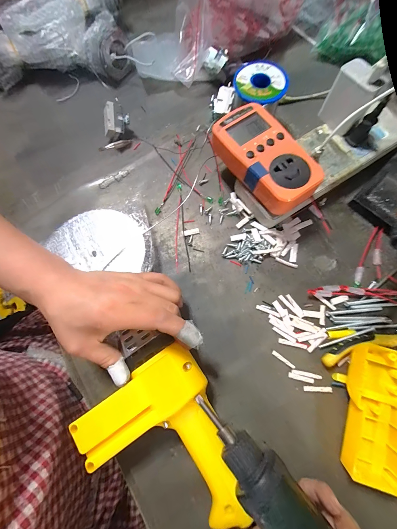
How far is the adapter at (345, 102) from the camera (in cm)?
26.8
